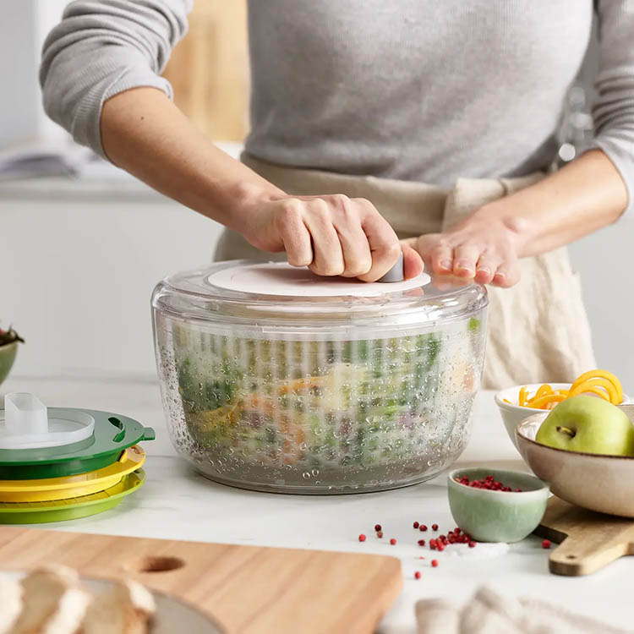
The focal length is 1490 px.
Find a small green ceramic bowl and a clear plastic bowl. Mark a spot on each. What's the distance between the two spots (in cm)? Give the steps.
Small green ceramic bowl: pixel (497, 505), depth ≈ 107.9 cm
Clear plastic bowl: pixel (317, 376), depth ≈ 115.6 cm
Offset across the image ≈ 15.8 cm
Depth offset = 115.6 − 107.9 = 7.7 cm
Straight-line distance = √(offset across the image² + depth offset²) = √(15.8² + 7.7²) = 17.6 cm
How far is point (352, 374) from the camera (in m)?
1.16
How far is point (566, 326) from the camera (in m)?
1.70
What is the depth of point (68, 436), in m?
1.17
